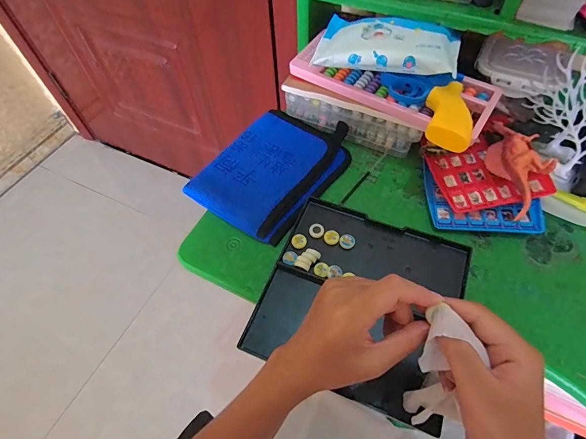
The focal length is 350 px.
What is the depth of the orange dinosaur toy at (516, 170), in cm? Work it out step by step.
Endpoints: (553, 158), (513, 220)
Real size ≈ 9.1 cm
Size in pixels = sqrt((553 - 513)^2 + (220 - 158)^2) = 74 px
Distance = focal length * real size / size in pixels = 350 * 9.1 / 74 = 43.0 cm
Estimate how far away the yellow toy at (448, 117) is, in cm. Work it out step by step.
Endpoints: (453, 81), (454, 152)
Real size ≈ 8.0 cm
Size in pixels = sqrt((454 - 453)^2 + (152 - 81)^2) = 71 px
Distance = focal length * real size / size in pixels = 350 * 8.0 / 71 = 39.4 cm
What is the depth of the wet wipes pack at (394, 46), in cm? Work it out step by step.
Endpoints: (321, 38), (458, 51)
Real size ≈ 16.9 cm
Size in pixels = sqrt((458 - 321)^2 + (51 - 38)^2) = 138 px
Distance = focal length * real size / size in pixels = 350 * 16.9 / 138 = 42.9 cm
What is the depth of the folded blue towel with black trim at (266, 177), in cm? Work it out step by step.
Endpoints: (344, 123), (243, 232)
Real size ≈ 20.5 cm
Size in pixels = sqrt((344 - 243)^2 + (232 - 123)^2) = 149 px
Distance = focal length * real size / size in pixels = 350 * 20.5 / 149 = 48.2 cm
